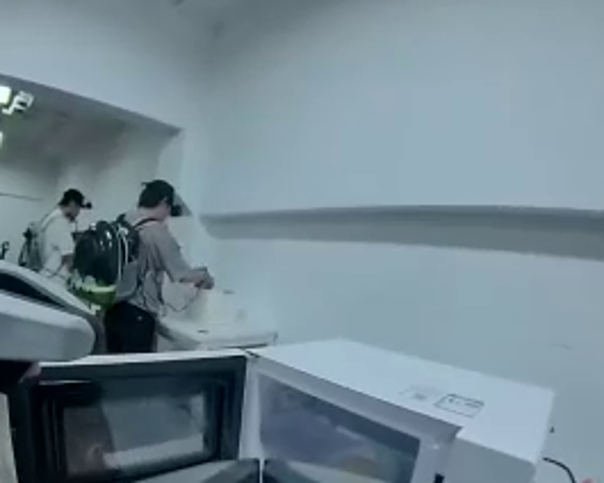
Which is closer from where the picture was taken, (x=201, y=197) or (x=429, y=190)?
(x=429, y=190)

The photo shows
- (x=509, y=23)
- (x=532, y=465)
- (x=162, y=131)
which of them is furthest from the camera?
(x=162, y=131)

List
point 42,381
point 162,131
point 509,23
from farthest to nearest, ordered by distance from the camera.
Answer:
point 162,131 → point 509,23 → point 42,381

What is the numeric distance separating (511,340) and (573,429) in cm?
45.0

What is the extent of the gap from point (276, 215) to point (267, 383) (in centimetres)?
172.3

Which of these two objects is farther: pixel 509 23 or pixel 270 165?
pixel 270 165

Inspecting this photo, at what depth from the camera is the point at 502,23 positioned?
135.4cm

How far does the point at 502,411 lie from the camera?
0.36 metres

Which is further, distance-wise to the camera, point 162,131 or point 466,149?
point 162,131

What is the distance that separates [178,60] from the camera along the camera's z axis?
2592 millimetres

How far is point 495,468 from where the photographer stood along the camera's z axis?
0.838 feet

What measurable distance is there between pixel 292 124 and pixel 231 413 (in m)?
1.88

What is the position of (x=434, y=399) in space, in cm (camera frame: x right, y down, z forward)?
(16.8, 19.1, 38.7)

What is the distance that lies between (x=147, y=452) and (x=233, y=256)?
2.09 metres

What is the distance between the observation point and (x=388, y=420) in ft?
1.21

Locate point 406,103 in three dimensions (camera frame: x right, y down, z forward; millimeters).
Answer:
(507, -671, 1634)

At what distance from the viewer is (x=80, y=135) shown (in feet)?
15.86

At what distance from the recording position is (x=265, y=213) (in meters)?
2.21

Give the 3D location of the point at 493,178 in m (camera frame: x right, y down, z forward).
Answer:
(0.779, -0.271, 1.345)

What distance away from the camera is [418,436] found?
13.49 inches

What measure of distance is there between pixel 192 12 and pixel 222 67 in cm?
60.2

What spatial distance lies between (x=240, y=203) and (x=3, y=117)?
177.23 inches

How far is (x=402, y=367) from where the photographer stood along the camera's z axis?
0.54 m
